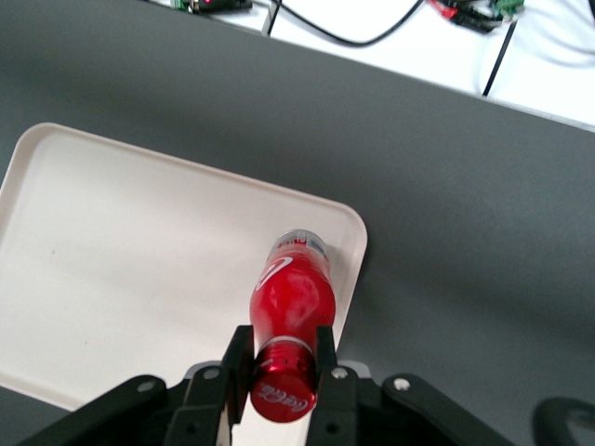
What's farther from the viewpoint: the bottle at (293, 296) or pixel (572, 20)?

Pixel (572, 20) is the more distant one.

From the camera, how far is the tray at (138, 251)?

Somewhere near 36.5 cm.

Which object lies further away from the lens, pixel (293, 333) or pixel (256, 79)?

Probably pixel (256, 79).

